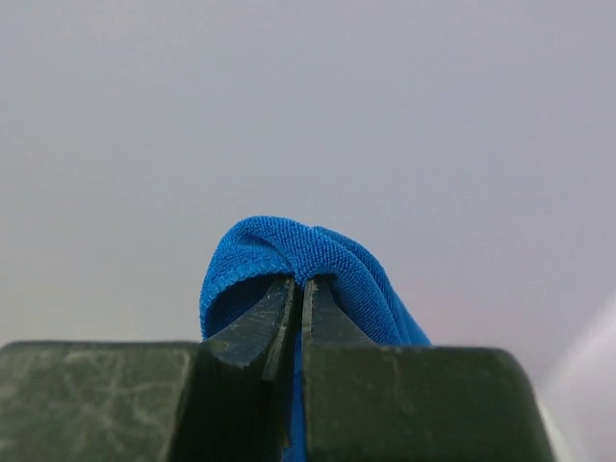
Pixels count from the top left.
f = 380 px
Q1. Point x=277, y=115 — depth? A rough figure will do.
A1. 33 cm

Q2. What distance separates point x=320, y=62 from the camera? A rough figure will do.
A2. 30 cm

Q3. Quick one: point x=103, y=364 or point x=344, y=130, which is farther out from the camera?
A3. point x=344, y=130

